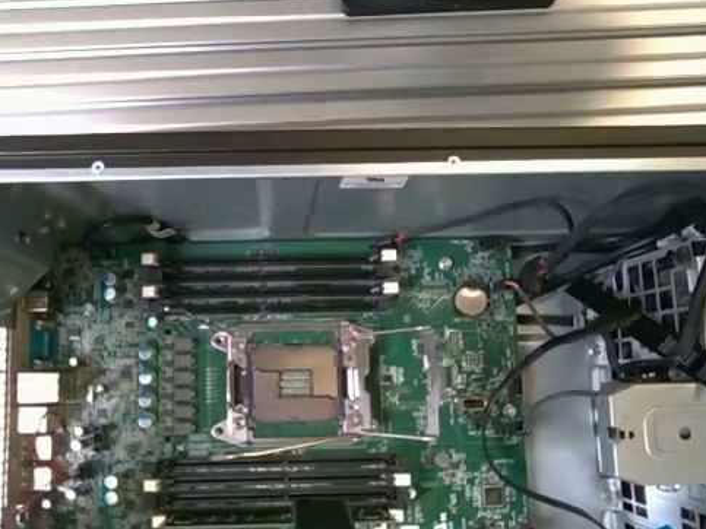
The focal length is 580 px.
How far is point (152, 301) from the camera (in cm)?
36.0
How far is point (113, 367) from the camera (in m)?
0.36
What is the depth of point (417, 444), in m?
0.35
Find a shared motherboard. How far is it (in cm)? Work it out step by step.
Position in the image: (244, 377)
Edge pixels: (54, 430), (483, 396)
Size in the image = sqrt((483 - 54)^2 + (430 - 396)^2) = 430 px
Actual size ≈ 26.4 cm
Depth = focal length * actual size / size in the image = 580 * 26.4 / 430 = 35.6 cm
